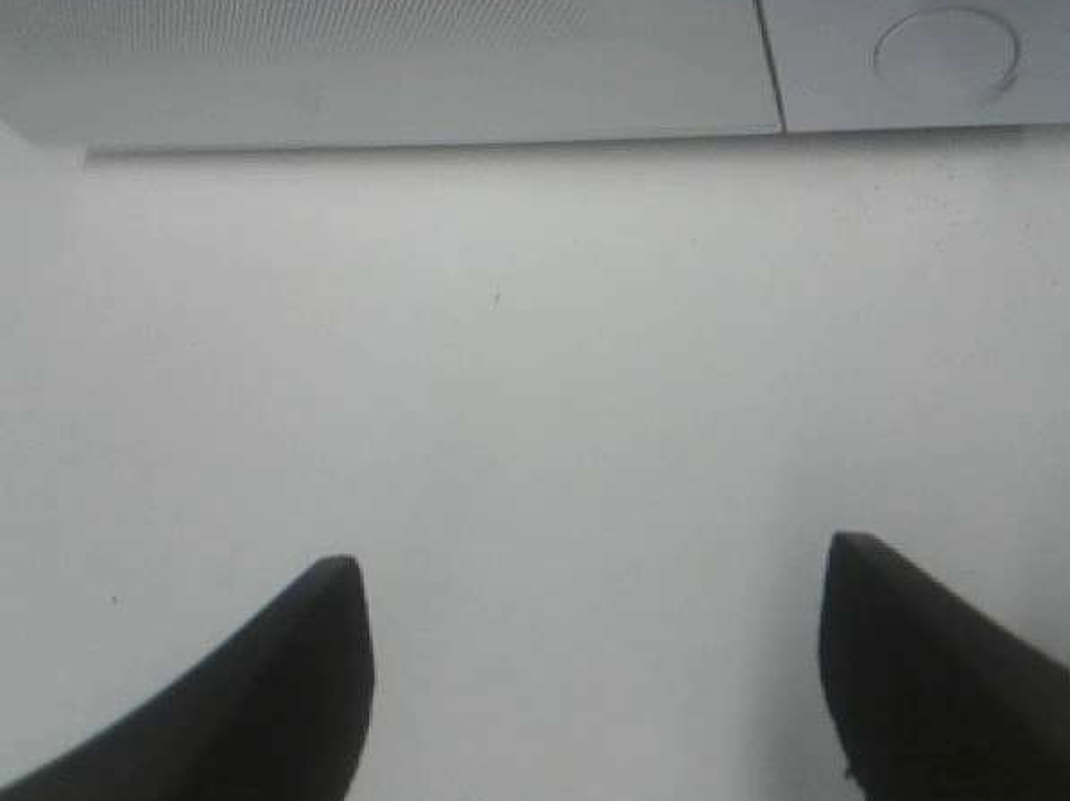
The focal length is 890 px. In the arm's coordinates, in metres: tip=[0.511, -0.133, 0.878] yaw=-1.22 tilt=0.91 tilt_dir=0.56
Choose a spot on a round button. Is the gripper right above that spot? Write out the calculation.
Round button: pixel (945, 51)
Spot straight below the gripper: (685, 733)
Offset right in the picture ≈ 0.082 m
Offset up in the picture ≈ 0.149 m
Picture right, in the arm's axes = (cos(yaw), sin(yaw)) = (cos(-1.22), sin(-1.22)) = (0.344, -0.939)
Picture up, in the arm's axes = (-sin(yaw), cos(yaw)) = (0.939, 0.344)
Move = offset right · picture right + offset up · picture up = 0.082 · (0.344, -0.939) + 0.149 · (0.939, 0.344) = (0.168, -0.026) m
Target = tip + move = (0.511, -0.133) + (0.168, -0.026) = (0.679, -0.159) m
Length of the move = √(0.168² + (-0.026)²) = 0.170 m
Lined up (within 0.02 m)? 0.170 ≥ 0.02, so no
